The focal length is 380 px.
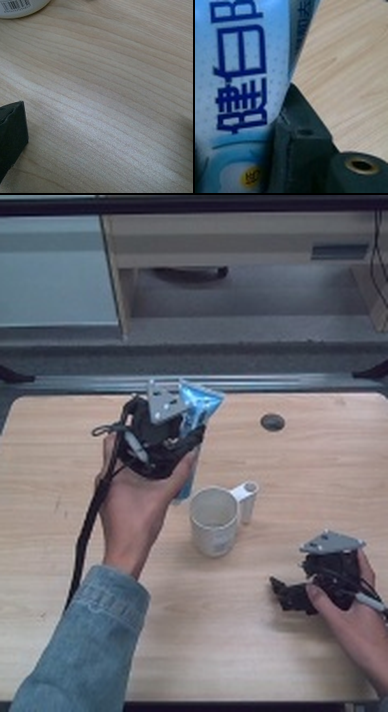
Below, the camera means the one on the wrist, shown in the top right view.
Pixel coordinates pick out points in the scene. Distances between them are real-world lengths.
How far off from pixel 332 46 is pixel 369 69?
0.051m

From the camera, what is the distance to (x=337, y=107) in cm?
42.4

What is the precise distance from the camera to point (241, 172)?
8.8 cm

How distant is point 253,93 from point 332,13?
0.466 m

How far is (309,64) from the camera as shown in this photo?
46.4 cm

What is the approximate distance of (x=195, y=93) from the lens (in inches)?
3.11

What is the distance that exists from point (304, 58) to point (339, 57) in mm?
40

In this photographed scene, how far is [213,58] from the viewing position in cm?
7.7

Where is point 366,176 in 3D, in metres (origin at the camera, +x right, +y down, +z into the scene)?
(0.013, 0.014, 0.075)

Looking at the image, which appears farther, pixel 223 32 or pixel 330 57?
pixel 330 57

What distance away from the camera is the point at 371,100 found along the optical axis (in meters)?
0.435

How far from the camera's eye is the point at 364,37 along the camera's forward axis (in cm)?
50.4

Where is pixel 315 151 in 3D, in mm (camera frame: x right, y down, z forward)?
(4, 11, 81)

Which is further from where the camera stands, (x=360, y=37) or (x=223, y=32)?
(x=360, y=37)

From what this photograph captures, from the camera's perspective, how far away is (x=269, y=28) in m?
0.078

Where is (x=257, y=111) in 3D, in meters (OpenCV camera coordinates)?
(-0.008, 0.003, 0.085)

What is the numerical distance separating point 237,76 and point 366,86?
379 mm

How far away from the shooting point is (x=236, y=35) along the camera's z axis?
76mm

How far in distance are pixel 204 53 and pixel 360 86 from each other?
1.255 feet
